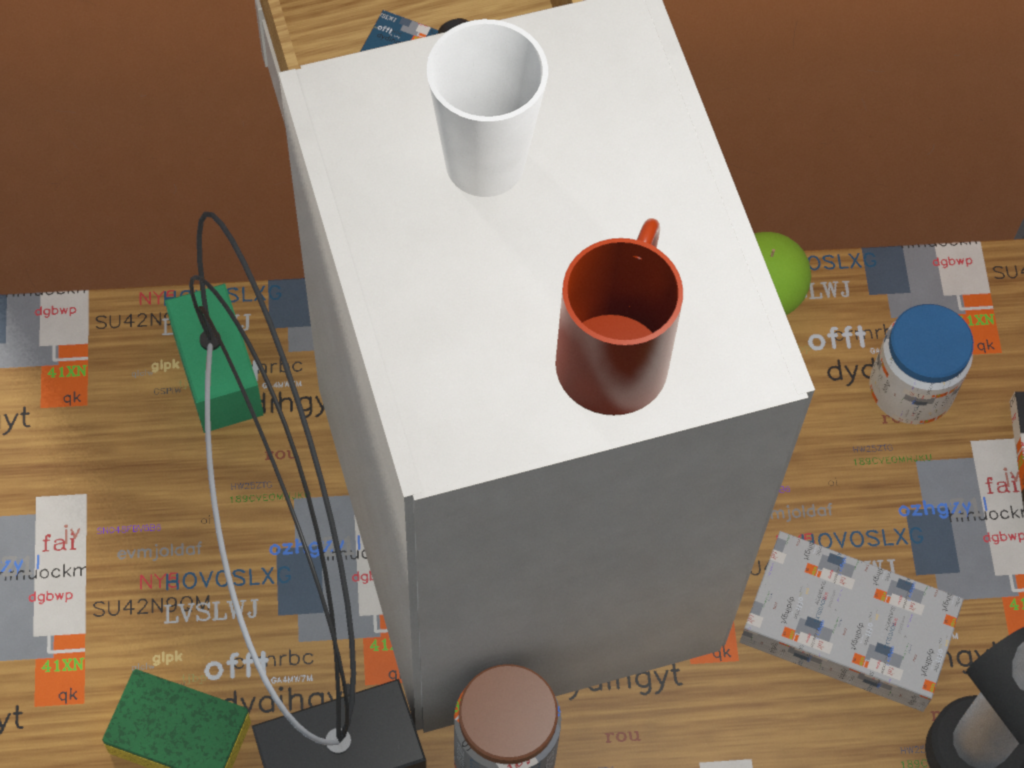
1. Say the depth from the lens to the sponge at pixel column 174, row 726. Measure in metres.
1.71
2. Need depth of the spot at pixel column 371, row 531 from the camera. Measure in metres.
1.68
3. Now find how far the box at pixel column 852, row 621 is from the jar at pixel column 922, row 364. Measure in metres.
0.22
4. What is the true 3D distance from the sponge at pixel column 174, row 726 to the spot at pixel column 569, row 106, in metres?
0.62
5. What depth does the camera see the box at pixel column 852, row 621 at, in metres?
1.76
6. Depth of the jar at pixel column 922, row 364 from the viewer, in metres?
1.80
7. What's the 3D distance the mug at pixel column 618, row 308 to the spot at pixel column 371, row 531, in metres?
0.40
